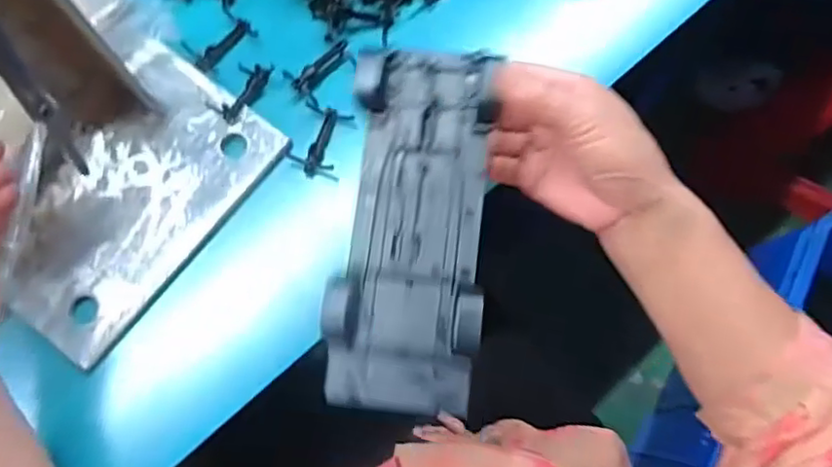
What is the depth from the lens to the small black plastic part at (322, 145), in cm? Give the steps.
Opposite edges: (334, 108), (307, 176)
Real size across the view ~ 5.0 cm
Size in the image = sqrt((334 - 307)**2 + (176 - 108)**2) = 73 px
Focal length ~ 630 px
Distance from the camera = focal length * real size / size in the image = 630 * 5.0 / 73 = 43.2 cm
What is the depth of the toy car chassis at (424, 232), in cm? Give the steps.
Opposite edges: (424, 52), (394, 411)
Real size across the view ~ 19.0 cm
Size in the image = sqrt((424 - 394)**2 + (411 - 52)**2) = 360 px
Distance from the camera = focal length * real size / size in the image = 630 * 19.0 / 360 = 33.2 cm
